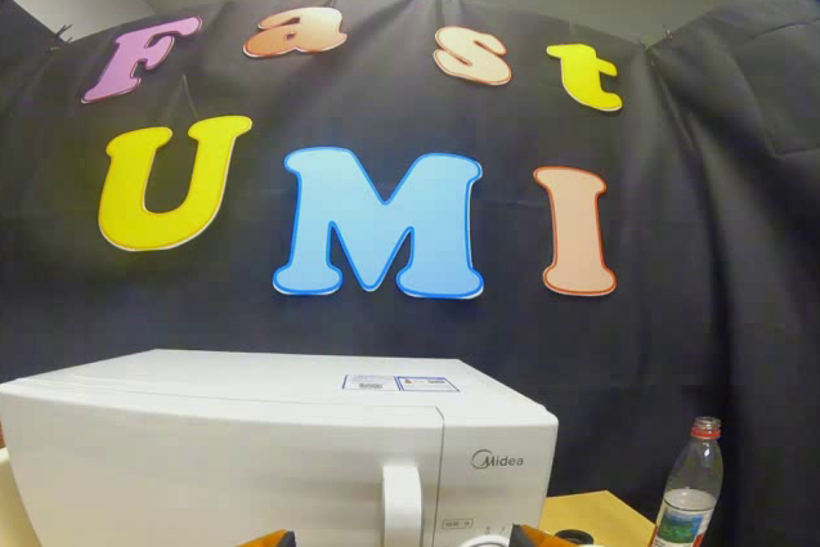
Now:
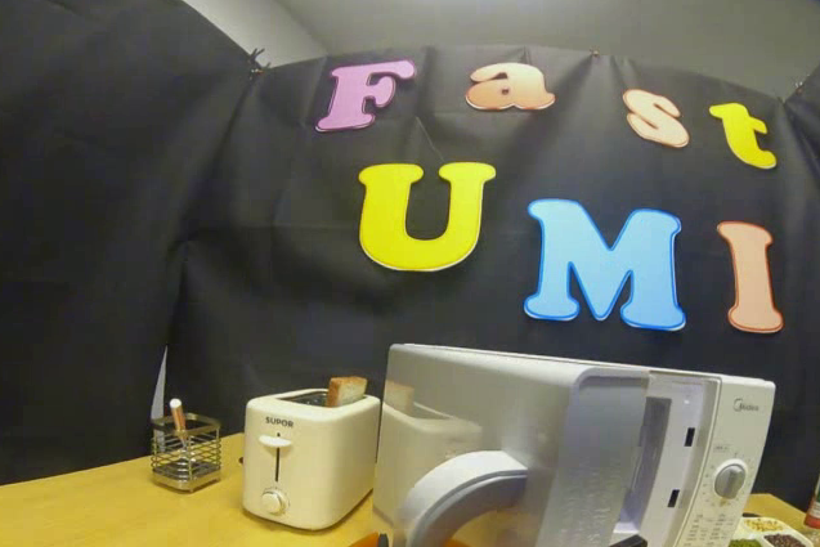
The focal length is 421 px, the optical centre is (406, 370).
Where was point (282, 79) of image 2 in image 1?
[73, 53]
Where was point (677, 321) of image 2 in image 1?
[472, 286]
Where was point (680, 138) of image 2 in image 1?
[499, 75]
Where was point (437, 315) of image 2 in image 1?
[179, 302]
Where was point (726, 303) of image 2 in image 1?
[541, 262]
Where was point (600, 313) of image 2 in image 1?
[370, 282]
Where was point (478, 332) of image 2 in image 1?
[223, 318]
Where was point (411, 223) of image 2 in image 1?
[150, 194]
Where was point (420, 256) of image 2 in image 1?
[156, 233]
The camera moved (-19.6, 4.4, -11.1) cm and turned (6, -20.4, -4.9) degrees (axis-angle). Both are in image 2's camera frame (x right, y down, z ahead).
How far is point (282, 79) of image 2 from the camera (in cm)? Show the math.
In image 1: (73, 53)
Lens distortion: too large to triangulate
Depth ≈ 93.5 cm
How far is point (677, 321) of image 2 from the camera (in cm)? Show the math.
In image 1: (472, 286)
Lens distortion: too large to triangulate
Depth ≈ 71.3 cm
